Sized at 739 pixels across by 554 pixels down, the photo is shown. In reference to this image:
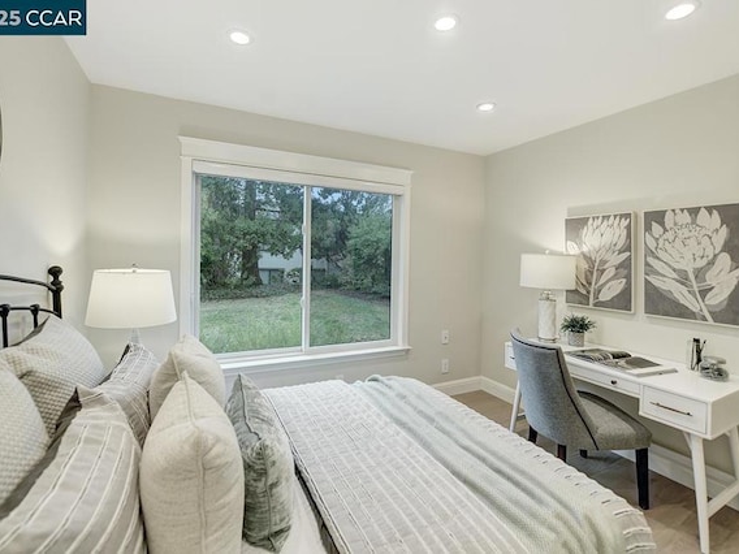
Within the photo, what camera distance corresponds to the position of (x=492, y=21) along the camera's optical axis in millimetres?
1756

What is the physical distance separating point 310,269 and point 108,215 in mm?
1493

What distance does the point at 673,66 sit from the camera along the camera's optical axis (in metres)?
2.14

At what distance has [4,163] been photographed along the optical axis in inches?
53.9

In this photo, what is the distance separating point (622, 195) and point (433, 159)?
1.62 m

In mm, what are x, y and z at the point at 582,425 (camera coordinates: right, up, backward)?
(1192, -835, -2098)

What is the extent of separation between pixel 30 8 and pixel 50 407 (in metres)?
1.54

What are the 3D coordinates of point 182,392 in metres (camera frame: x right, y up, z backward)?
(-0.53, -0.33, -1.04)

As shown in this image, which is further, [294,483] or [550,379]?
[550,379]

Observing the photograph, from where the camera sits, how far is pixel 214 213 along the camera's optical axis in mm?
2863

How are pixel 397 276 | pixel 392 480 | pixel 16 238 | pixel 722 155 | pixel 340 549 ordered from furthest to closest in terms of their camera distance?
pixel 397 276
pixel 722 155
pixel 16 238
pixel 392 480
pixel 340 549

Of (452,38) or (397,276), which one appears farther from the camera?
(397,276)

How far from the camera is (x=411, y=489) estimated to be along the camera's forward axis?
1.21 metres

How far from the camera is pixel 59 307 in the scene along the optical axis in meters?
1.79

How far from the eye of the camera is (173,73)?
2.26 meters

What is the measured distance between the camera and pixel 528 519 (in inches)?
43.0

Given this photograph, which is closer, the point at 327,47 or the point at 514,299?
the point at 327,47

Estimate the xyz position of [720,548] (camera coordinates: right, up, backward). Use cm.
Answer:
(178, -138, -191)

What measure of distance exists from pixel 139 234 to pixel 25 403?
6.39ft

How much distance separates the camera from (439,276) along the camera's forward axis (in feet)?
12.3

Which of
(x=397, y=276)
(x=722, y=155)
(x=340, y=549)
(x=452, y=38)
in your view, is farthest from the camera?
(x=397, y=276)

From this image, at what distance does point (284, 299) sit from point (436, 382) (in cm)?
175

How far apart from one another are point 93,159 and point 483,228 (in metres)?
3.42
